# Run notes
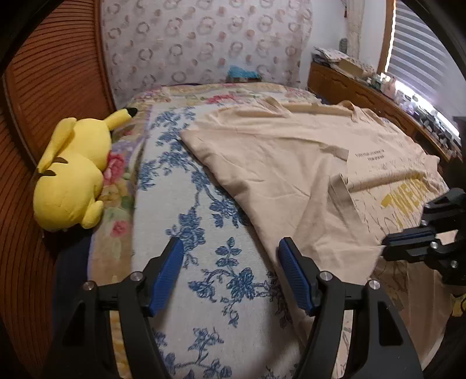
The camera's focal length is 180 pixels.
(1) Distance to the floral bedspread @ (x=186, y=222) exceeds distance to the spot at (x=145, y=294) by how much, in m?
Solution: 0.076 meters.
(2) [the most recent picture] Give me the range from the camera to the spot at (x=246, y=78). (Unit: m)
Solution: 1.570 meters.
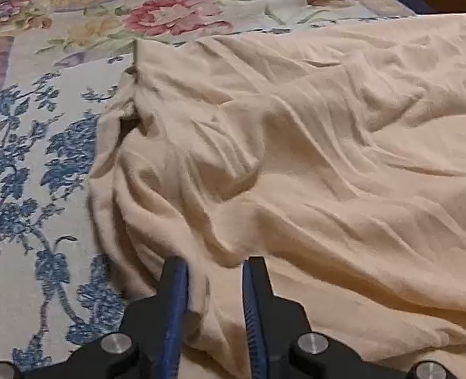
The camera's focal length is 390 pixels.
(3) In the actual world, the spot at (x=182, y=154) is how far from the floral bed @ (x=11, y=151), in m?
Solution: 0.124 meters.
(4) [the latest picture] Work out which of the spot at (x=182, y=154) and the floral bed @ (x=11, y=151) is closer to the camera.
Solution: The spot at (x=182, y=154).
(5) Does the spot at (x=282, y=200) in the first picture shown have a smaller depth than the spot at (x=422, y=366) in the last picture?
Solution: No.
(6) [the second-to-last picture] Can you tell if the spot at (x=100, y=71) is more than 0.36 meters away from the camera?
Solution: Yes.
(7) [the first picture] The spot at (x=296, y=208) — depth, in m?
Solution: 0.147 meters.
